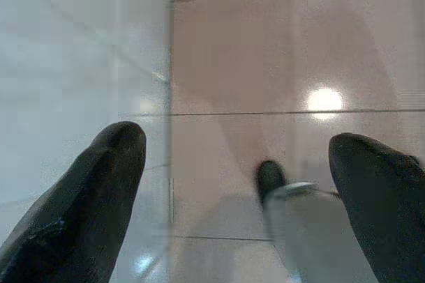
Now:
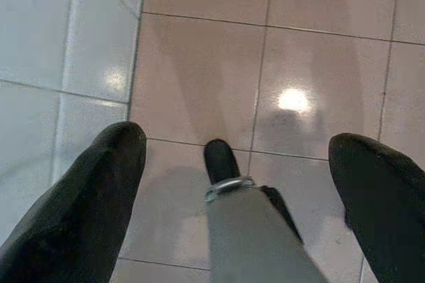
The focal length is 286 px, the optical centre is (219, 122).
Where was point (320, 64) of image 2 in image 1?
[336, 17]
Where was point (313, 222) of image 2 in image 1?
hidden
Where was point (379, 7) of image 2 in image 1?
out of view
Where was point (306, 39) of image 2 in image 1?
out of view
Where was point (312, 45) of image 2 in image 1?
[325, 1]
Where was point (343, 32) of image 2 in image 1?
out of view
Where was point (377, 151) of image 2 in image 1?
on the gripper
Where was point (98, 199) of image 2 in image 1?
on the gripper
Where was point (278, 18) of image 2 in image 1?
out of view
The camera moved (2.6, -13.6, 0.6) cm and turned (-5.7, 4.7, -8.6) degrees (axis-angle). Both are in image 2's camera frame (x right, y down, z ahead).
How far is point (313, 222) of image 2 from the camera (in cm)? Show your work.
In image 1: hidden, so can't triangulate
Depth ≈ 63.9 cm
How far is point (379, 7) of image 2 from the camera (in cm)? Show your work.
In image 1: out of view, so can't triangulate
Depth ≈ 62.7 cm
